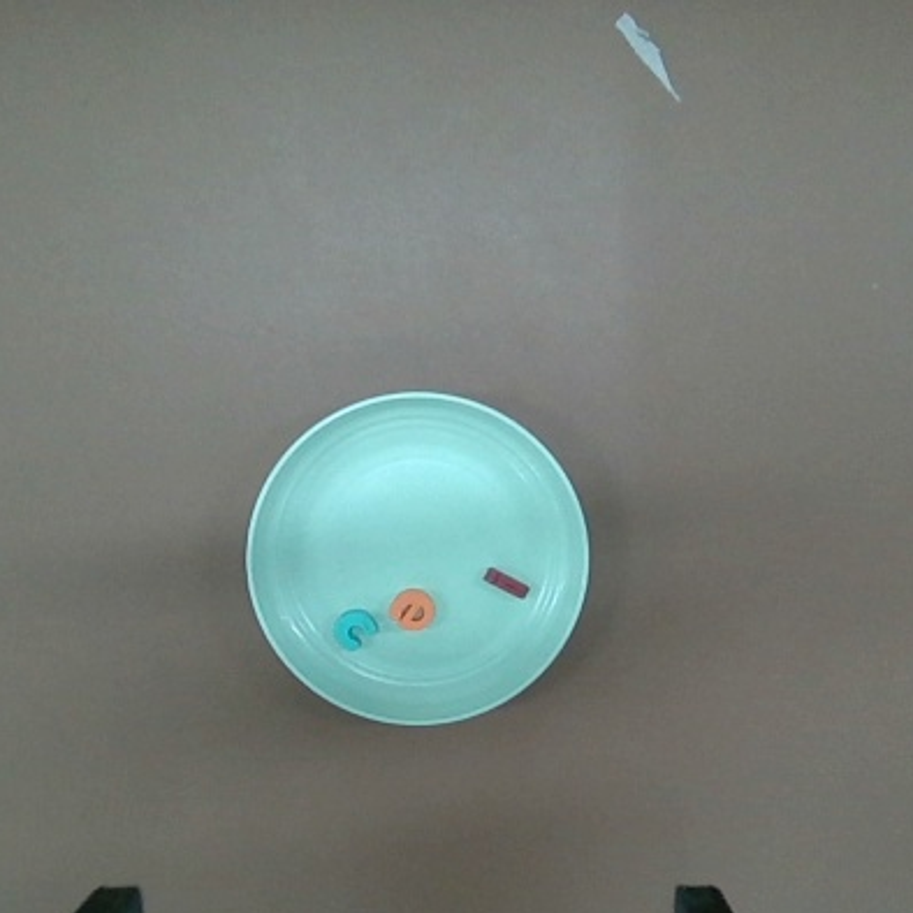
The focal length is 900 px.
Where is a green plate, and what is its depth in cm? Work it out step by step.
Position in the image: (427, 492)
Edge pixels: (268, 484), (569, 634)
Size in the image = sqrt((569 - 268)^2 + (634 - 484)^2) = 336 px
Physical size: about 19.8 cm
Depth = focal length * physical size / size in the image = 900 * 19.8 / 336 = 53.0 cm
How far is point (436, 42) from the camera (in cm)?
48.8
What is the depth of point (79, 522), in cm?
53.1
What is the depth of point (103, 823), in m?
0.572
